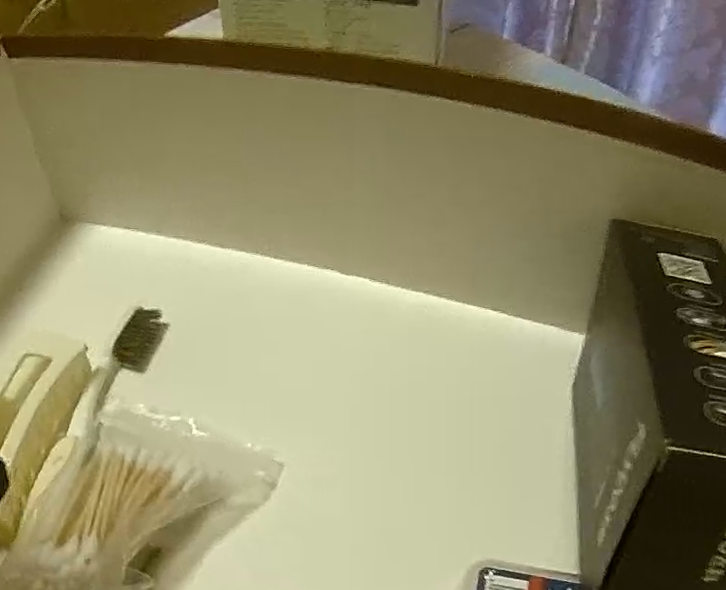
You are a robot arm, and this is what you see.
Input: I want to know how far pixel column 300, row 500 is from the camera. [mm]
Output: Around 267 millimetres.
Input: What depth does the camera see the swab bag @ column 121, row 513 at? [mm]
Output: The depth is 239 millimetres.
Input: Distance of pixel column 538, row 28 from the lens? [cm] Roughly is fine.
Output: Pixel column 538, row 28 sits about 138 centimetres away.
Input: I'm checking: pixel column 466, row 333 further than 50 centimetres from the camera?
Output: No
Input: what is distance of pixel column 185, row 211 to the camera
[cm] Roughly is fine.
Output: It's about 35 centimetres away.
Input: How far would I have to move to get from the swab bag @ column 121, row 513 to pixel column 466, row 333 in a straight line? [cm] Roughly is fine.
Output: Close to 16 centimetres.
